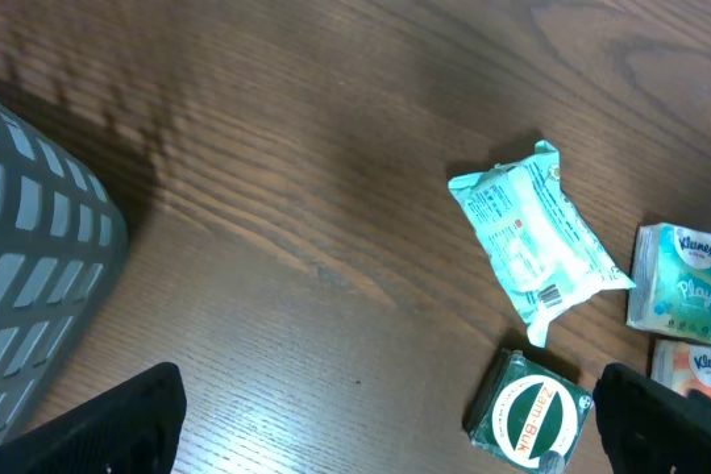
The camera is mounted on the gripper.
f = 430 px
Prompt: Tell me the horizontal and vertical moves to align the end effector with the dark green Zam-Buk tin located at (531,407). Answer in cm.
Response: right: 9.2 centimetres, down: 14.2 centimetres

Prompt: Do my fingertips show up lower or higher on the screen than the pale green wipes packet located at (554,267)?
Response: lower

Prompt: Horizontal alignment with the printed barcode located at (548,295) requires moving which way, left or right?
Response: right

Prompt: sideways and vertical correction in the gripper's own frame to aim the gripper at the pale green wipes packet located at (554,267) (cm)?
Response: right: 10.7 centimetres, down: 6.5 centimetres

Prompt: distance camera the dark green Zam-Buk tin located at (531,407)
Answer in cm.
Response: roughly 26.9 centimetres

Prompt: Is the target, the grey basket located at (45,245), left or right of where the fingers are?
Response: left

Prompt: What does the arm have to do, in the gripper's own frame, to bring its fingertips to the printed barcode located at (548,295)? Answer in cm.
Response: right: 10.4 centimetres, down: 8.1 centimetres, forward: 15.8 centimetres

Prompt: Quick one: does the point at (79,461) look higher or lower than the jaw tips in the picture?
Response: lower

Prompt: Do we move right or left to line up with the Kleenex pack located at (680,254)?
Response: right

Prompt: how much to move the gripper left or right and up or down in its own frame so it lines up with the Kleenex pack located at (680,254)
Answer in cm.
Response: right: 19.9 centimetres, down: 6.4 centimetres

